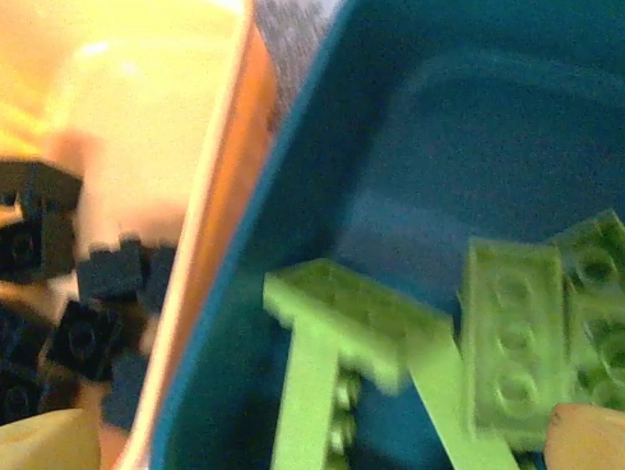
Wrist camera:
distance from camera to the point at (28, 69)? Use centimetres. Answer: 27.4 centimeters
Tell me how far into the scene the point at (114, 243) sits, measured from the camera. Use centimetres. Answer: 25.7 centimeters
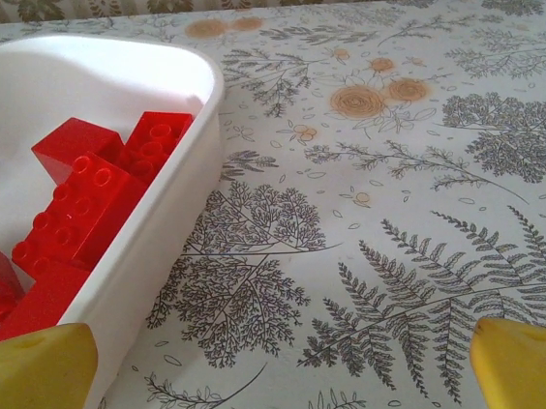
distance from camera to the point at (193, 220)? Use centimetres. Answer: 20.2 centimeters
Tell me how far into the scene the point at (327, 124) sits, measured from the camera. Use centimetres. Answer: 26.4 centimeters
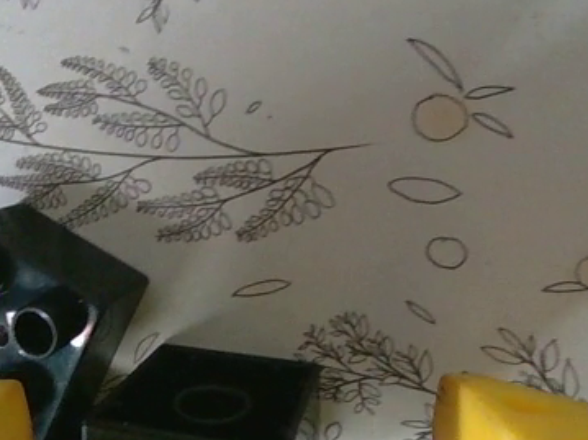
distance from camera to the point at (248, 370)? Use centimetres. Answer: 11.4 centimeters
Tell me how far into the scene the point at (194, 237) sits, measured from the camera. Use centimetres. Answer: 12.0 centimeters
